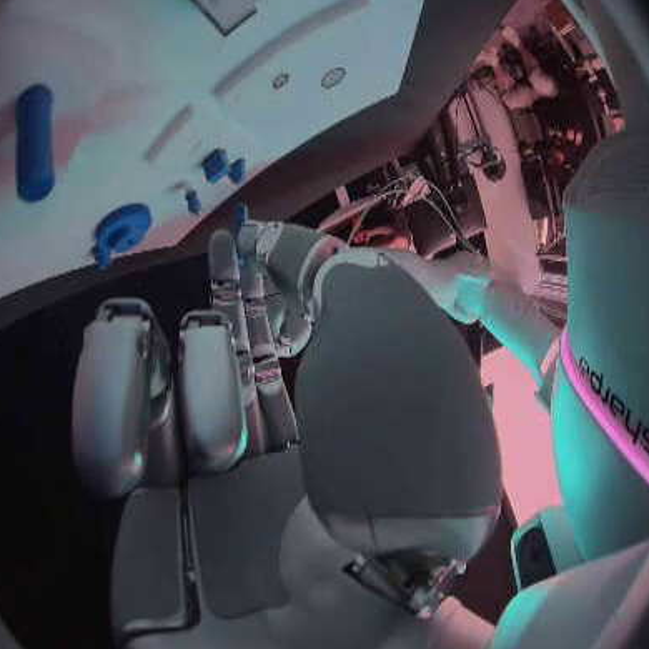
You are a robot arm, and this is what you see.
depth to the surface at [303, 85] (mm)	140
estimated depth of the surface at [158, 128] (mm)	101
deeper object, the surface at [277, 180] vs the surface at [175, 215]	surface at [277, 180]
